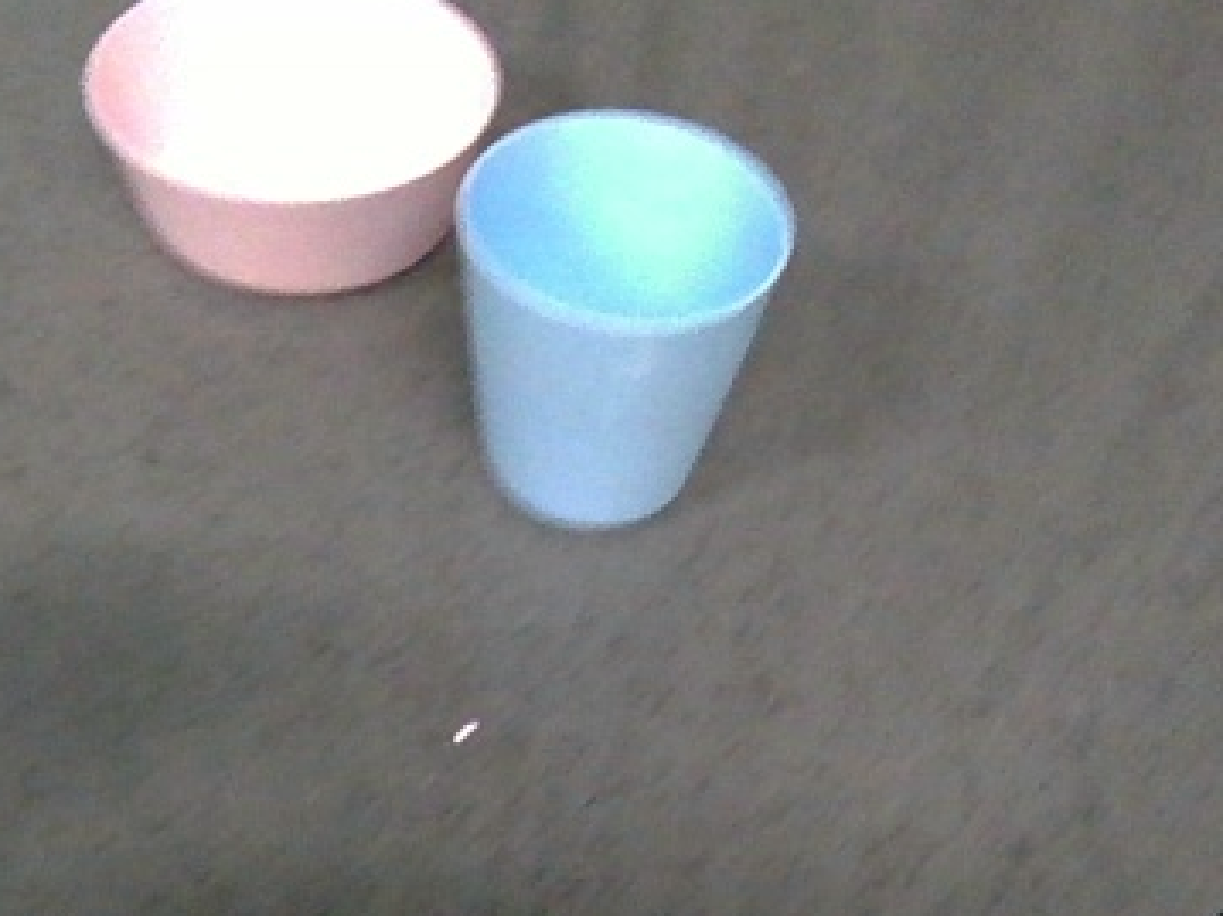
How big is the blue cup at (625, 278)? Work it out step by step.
Physical size ~ 10.1 cm
Edge pixels: (625, 110), (625, 522)
Size in the image = 522 - 110 = 412 px
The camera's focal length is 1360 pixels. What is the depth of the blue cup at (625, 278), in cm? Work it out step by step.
Depth = focal length * physical size / size in the image = 1360 * 10.1 / 412 = 33.3 cm
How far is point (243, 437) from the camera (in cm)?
37.1
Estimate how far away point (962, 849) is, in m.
0.311
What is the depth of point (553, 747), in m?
0.320
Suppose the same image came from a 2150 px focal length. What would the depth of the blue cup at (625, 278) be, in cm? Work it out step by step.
Depth = focal length * physical size / size in the image = 2150 * 10.1 / 412 = 52.7 cm
